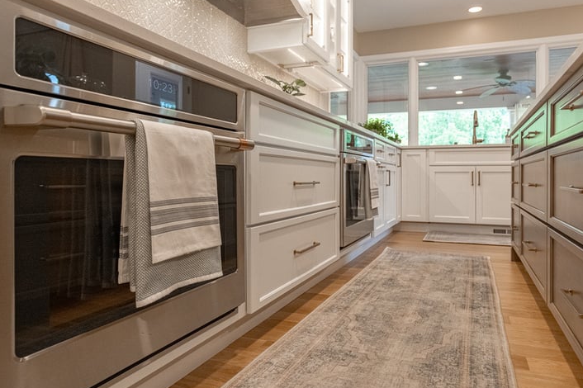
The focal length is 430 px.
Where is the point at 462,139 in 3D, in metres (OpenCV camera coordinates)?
(2.03, -0.65, 5.09)

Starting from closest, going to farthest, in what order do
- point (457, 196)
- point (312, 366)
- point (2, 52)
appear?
point (2, 52)
point (312, 366)
point (457, 196)

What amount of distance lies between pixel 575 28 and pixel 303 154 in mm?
4323

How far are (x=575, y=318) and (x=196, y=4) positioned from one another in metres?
2.00

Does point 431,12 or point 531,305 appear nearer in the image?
point 531,305

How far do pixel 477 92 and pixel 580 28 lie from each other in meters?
1.16

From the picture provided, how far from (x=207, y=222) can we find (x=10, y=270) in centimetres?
49

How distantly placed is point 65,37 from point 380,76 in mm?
4962

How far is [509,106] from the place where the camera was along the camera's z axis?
4.96 metres

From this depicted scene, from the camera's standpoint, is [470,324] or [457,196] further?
[457,196]

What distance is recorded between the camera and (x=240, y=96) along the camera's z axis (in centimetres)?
142

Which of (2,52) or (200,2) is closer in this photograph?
(2,52)

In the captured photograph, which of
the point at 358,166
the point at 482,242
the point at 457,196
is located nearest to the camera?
the point at 358,166

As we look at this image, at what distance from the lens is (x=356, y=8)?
4707 mm

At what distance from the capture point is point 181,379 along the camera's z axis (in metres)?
1.29

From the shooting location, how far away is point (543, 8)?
4675mm

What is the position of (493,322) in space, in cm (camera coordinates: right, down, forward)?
(83, 53, 173)

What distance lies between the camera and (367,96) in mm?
5389

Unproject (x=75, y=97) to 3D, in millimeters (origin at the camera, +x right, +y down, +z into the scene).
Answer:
(-413, -184, 836)

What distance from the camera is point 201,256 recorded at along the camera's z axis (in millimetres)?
1136

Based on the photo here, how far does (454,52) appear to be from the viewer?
4.99 meters

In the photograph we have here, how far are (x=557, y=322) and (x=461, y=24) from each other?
4361mm

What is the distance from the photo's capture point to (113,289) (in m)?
0.94
